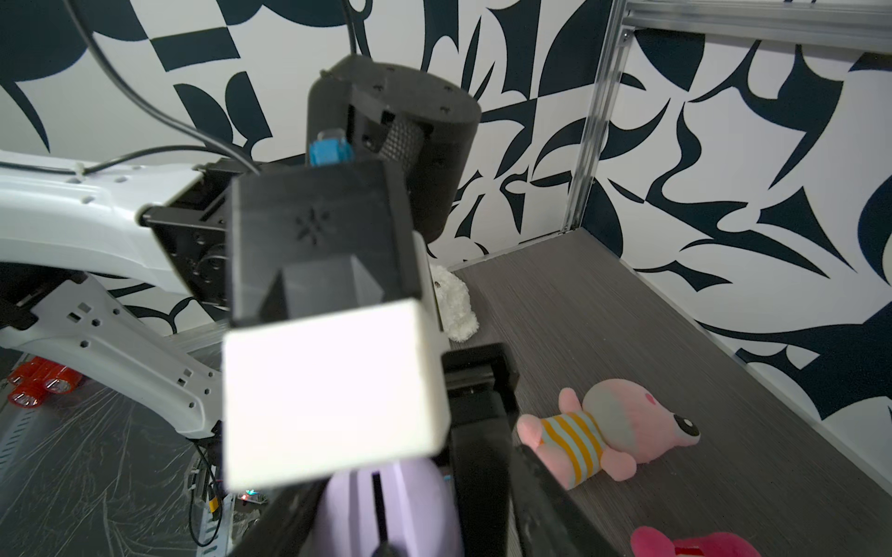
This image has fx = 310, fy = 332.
Operator: How far are you from the pink doll at (608,434)? Measure from the fingertips. Roughly is fine.
Robot: 384 mm
